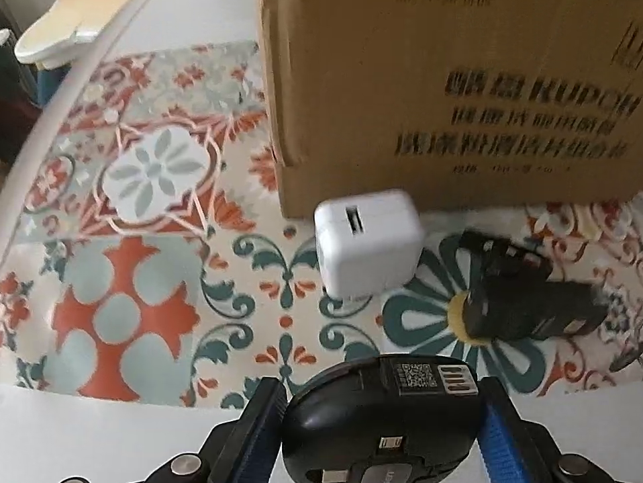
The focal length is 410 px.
Scanning the photo from top to bottom, do you reach the black oval gadget after the white charger cube at column 367, row 245?
=> yes
Pushing it away from the image centre, which direction does the cardboard box at column 471, row 74 go: right or left?
=> right
